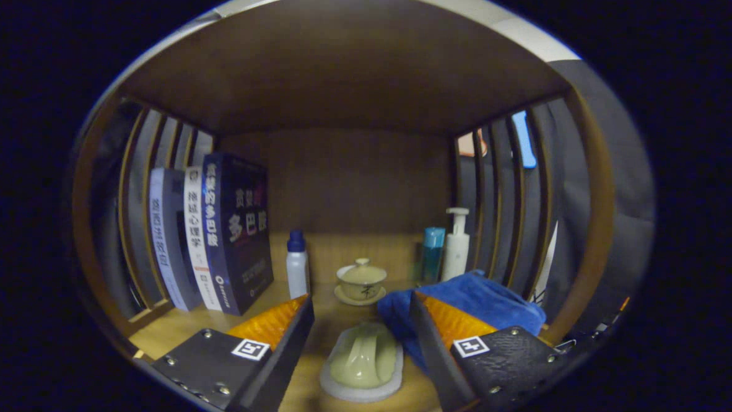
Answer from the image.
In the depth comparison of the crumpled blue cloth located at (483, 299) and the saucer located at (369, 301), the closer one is the crumpled blue cloth.
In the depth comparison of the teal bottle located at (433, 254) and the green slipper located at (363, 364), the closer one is the green slipper.
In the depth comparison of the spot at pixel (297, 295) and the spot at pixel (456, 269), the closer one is the spot at pixel (297, 295).
